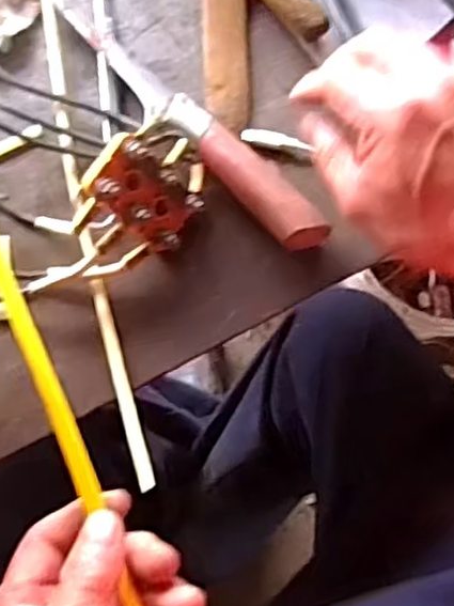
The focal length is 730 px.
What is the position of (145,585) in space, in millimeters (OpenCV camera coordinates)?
(-38, 128, 356)

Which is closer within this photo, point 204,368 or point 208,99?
point 208,99

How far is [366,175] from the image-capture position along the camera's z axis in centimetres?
33.5

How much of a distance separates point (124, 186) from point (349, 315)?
0.908 feet

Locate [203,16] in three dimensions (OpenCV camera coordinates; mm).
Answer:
(-15, -187, 456)

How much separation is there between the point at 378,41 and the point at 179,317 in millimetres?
188

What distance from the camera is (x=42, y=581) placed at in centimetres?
35.4

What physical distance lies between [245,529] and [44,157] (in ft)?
1.76

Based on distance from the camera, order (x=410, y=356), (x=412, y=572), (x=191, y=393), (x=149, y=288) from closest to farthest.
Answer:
(x=149, y=288)
(x=412, y=572)
(x=410, y=356)
(x=191, y=393)

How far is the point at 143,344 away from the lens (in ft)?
1.38

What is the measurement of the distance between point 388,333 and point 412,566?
16.8 centimetres

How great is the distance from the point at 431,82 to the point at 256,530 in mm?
624

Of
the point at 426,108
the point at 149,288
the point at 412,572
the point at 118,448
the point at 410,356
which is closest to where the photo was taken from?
the point at 426,108

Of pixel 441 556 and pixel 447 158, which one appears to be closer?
pixel 447 158

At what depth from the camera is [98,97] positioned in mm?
442

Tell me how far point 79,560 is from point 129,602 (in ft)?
0.11

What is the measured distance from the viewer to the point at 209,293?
431 millimetres

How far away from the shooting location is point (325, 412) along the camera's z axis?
23.04 inches

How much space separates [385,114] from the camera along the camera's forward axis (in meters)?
0.32

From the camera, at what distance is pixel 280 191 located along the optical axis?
408mm

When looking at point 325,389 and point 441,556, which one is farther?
point 325,389

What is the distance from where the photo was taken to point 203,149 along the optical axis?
0.41 m

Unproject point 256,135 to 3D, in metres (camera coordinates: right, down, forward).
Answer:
(0.018, -0.102, 0.435)
